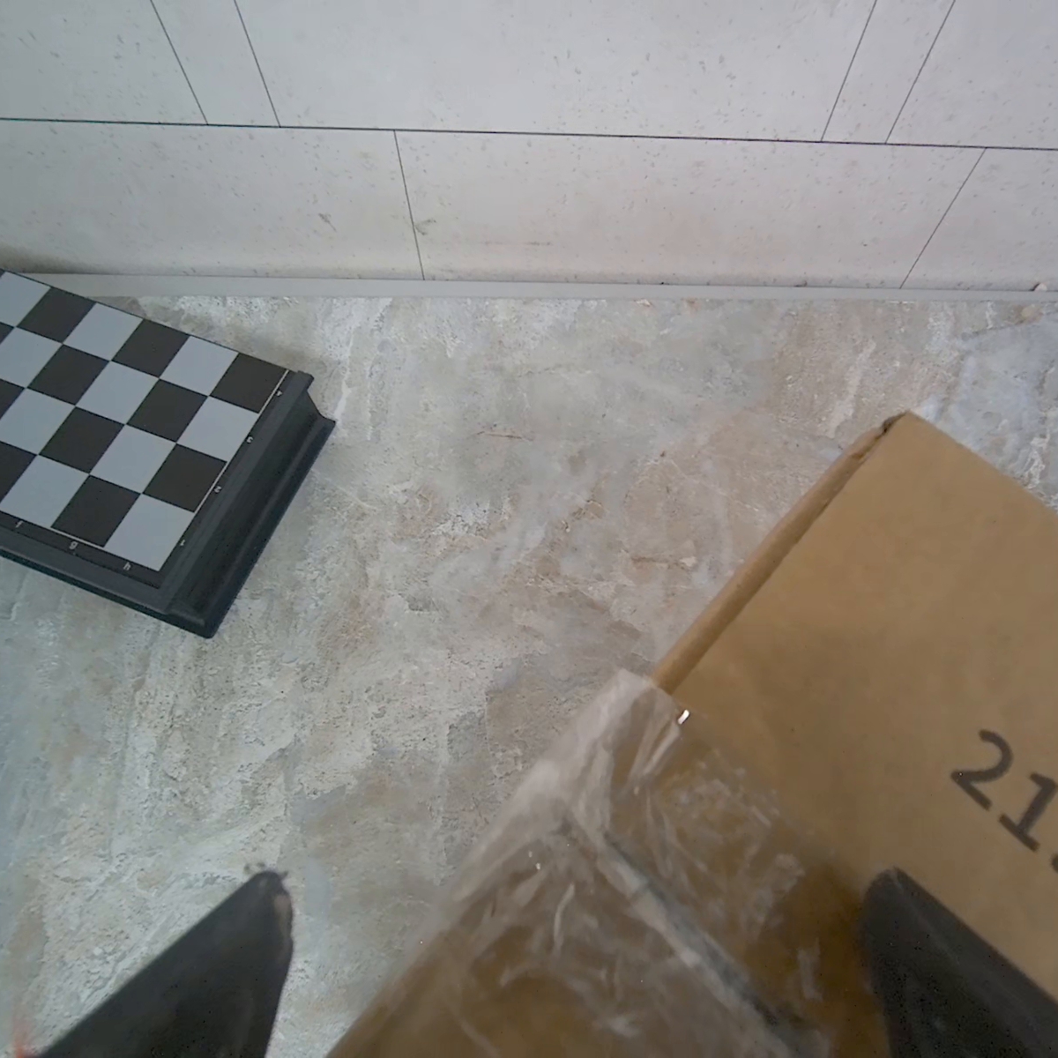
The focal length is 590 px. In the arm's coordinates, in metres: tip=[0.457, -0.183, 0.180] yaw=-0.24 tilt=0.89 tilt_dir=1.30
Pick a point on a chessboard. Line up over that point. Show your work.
Chessboard: pixel (105, 446)
Going straight down, the gripper lands at: (549, 870)
Gap right in the picture ≈ -0.210 m
Gap up in the picture ≈ 0.169 m
Picture right, in the arm's axes = (cos(yaw), sin(yaw)) = (cos(-0.24), sin(-0.24)) = (0.971, -0.238)
Picture up, in the arm's axes = (-sin(yaw), cos(yaw)) = (0.238, 0.971)
Move = gap right × picture right + gap up × picture up = -0.210 × (0.971, -0.238) + 0.169 × (0.238, 0.971) = (-0.164, 0.214) m
Goal = tip + move = (0.457, -0.183) + (-0.164, 0.214) = (0.293, 0.031) m
Length of the move = √((-0.164)² + 0.214²) = 0.270 m
Lined up before the move (within 0.02 m)? 0.270 ≥ 0.02, so no
